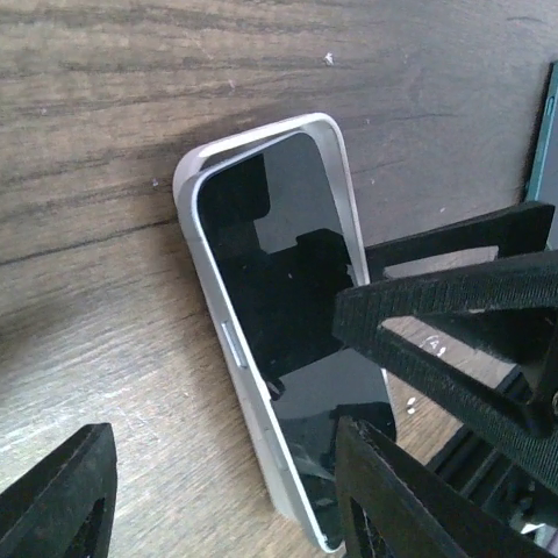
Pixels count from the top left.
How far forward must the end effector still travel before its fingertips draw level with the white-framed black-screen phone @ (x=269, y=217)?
Approx. 2.8 inches.
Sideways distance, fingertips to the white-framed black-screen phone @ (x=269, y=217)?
Right: 0.6 inches.
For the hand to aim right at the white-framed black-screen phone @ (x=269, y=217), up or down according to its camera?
Up.
